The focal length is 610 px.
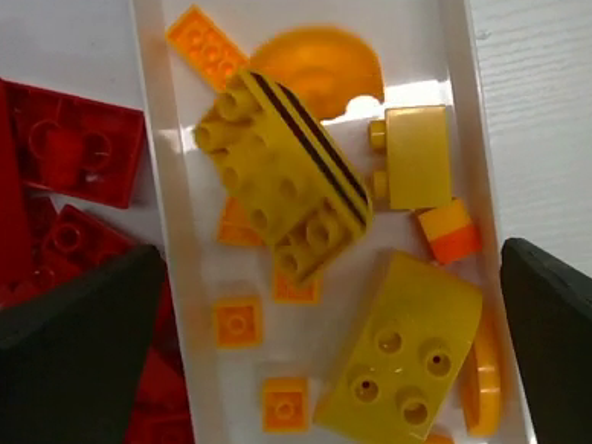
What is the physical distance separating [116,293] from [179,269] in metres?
0.07

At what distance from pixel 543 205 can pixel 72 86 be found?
0.580 feet

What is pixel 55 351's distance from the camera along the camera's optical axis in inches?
4.06

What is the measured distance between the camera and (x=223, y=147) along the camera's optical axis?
18.1 cm

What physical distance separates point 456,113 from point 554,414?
0.12 metres

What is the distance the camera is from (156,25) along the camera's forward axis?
0.20 meters

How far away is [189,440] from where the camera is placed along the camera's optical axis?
8.26 inches

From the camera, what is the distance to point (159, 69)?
0.20m

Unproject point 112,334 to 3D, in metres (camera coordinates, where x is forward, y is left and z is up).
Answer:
(0.125, 0.036, -0.022)

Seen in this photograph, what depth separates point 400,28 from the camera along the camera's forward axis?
0.683 ft

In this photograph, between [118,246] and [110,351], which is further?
[118,246]

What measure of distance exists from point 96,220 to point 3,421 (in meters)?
0.12

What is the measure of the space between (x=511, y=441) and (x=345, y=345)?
7.0 cm

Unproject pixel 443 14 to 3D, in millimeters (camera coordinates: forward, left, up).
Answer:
(203, -52, 73)

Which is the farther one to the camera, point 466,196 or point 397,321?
point 466,196

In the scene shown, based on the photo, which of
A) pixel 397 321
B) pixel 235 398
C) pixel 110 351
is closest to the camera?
pixel 110 351

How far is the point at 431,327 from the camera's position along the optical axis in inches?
7.27

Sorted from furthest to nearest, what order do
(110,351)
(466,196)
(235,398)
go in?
(235,398) > (466,196) > (110,351)

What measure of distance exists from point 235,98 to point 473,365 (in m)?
0.12

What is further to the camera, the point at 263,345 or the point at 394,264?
the point at 263,345

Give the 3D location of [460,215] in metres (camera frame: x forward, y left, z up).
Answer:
(0.198, -0.055, 0.002)

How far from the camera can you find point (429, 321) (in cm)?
18.5

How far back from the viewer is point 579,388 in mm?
98
